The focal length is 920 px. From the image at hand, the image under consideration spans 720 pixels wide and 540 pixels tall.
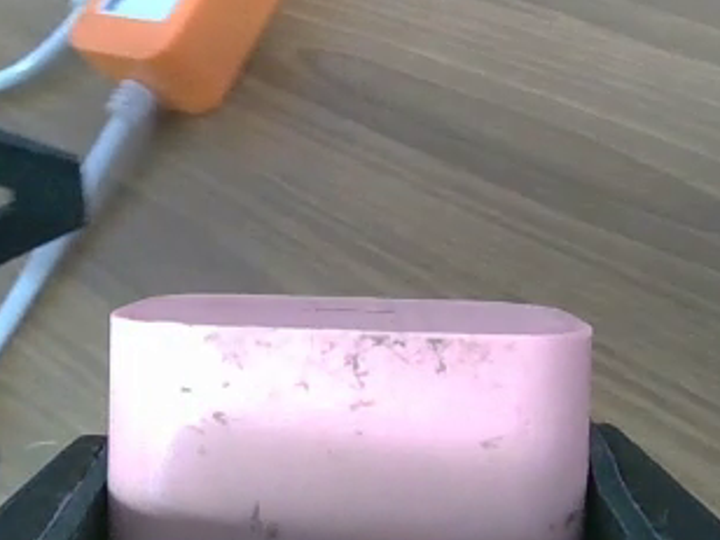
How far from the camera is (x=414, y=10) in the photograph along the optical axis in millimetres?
277

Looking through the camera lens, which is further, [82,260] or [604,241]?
[82,260]

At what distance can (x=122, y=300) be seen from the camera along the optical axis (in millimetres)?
274

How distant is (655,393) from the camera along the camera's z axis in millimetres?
202

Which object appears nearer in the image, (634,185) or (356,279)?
(634,185)

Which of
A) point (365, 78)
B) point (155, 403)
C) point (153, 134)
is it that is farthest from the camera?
point (153, 134)

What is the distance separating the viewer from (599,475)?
8.5 cm

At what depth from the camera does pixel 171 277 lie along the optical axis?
0.887 ft

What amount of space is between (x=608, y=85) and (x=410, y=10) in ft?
0.233

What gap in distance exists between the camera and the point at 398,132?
26.0 centimetres

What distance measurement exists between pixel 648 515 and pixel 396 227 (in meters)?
0.173

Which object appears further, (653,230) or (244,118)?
(244,118)

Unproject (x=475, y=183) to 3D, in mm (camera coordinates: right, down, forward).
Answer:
(31, -23, 243)

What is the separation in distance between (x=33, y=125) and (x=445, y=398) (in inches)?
11.48

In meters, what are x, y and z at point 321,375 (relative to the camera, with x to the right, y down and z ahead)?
(-0.003, 0.008, 0.074)

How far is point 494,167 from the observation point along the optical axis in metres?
0.242

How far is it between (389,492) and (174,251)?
0.689 ft

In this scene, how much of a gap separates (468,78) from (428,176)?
3.3 centimetres

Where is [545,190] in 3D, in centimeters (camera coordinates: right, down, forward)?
(4.7, -2.0, 23.3)

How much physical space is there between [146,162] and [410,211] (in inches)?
3.88

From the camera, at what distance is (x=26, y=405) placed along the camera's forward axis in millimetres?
271

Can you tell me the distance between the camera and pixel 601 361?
20.9 centimetres

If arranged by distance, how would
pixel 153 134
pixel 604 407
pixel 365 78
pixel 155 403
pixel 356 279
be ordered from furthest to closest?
pixel 153 134 > pixel 365 78 > pixel 356 279 > pixel 604 407 > pixel 155 403
